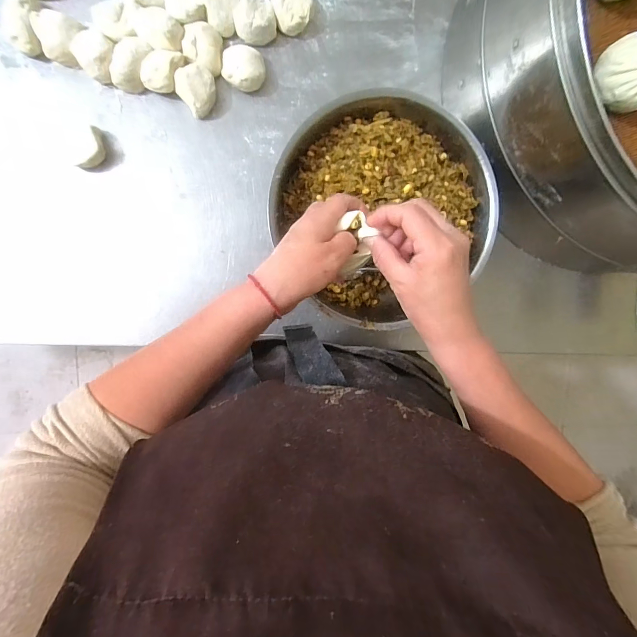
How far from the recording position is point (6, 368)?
1.160 meters

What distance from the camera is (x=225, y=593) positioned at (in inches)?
5.38

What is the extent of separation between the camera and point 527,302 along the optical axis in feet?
1.868

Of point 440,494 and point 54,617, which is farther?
point 440,494

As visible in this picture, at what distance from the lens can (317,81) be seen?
468 mm

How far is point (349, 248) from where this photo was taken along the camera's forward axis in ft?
1.069

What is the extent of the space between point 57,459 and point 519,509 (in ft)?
0.955

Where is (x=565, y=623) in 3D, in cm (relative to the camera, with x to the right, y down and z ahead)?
(9.8, 12.2, 14.9)

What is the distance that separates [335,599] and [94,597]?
0.091 metres

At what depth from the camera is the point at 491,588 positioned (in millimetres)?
155

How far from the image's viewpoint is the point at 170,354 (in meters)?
0.281

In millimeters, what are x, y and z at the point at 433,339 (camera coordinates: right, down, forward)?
(97, 18, 317)

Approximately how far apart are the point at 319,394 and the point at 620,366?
1.659 m

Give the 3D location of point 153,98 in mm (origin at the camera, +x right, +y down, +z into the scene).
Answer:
(-202, -267, 446)

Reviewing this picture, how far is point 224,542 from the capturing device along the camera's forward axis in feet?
0.488

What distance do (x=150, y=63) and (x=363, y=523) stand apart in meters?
0.500

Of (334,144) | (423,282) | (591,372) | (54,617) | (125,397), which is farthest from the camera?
(591,372)

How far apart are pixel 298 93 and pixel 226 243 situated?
0.206 m

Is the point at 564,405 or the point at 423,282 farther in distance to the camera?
the point at 564,405

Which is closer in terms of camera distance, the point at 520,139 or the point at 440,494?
the point at 440,494

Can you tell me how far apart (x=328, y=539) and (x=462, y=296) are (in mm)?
213

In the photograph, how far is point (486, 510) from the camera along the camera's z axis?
186mm

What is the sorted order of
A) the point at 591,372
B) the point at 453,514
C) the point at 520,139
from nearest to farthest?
the point at 453,514
the point at 520,139
the point at 591,372
